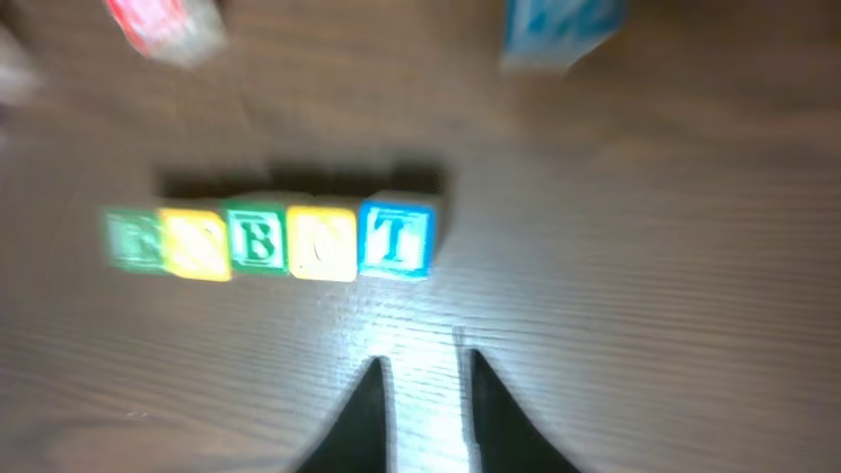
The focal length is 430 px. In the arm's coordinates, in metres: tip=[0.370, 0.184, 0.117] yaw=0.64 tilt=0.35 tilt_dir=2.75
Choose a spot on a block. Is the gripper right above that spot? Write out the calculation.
Block: at (322, 225)
Spot straight below the gripper: (462, 272)
Offset right in the picture ≈ -0.061 m
Offset up in the picture ≈ 0.025 m
Picture right, in the arm's axes = (cos(yaw), sin(yaw)) = (cos(0.64), sin(0.64)) = (0.802, 0.597)
Picture up, in the arm's axes = (-sin(yaw), cos(yaw)) = (-0.597, 0.802)
Move = offset right * picture right + offset up * picture up = -0.061 * (0.802, 0.597) + 0.025 * (-0.597, 0.802) = (-0.064, -0.016) m
Goal = tip + move = (0.370, 0.184) + (-0.064, -0.016) = (0.306, 0.168) m
Distance to move = sqrt((-0.064)^2 + (-0.016)^2) = 0.066 m
Lined up (within 0.02 m)? 0.066 >= 0.02, so no
